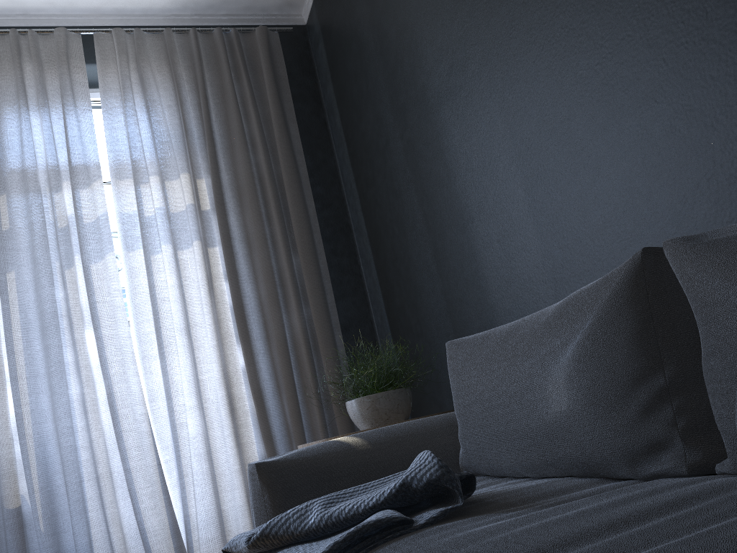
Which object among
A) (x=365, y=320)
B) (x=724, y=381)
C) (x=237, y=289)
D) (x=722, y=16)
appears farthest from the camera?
(x=365, y=320)

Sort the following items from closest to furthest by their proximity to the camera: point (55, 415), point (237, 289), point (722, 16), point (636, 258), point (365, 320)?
point (636, 258)
point (722, 16)
point (55, 415)
point (237, 289)
point (365, 320)

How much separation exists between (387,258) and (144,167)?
1219mm

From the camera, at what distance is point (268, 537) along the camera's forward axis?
1.34 meters

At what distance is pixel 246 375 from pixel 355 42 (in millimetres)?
1644

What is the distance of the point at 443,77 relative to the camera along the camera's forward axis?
2.27 m

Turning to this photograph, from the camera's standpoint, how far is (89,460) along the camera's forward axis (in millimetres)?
2589

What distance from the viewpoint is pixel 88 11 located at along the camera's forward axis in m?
3.31

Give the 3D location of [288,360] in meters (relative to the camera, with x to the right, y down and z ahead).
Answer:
(-0.36, 0.34, 2.93)

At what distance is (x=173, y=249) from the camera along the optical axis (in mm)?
2945

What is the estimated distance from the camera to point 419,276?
272 cm

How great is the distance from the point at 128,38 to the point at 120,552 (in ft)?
7.87

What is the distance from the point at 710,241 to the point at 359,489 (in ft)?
2.70

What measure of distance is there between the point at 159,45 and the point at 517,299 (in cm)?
233

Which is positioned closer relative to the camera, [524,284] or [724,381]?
[724,381]

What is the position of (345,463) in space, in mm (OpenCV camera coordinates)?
(-61, 478, 1728)

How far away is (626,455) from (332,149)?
275cm

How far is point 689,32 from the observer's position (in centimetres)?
129

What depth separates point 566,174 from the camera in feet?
5.62

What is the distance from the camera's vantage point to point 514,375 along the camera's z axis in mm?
1361

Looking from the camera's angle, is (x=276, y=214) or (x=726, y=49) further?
(x=276, y=214)

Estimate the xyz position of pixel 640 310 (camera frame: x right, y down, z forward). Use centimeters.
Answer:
(47, 4, 109)

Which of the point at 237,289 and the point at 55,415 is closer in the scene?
the point at 55,415
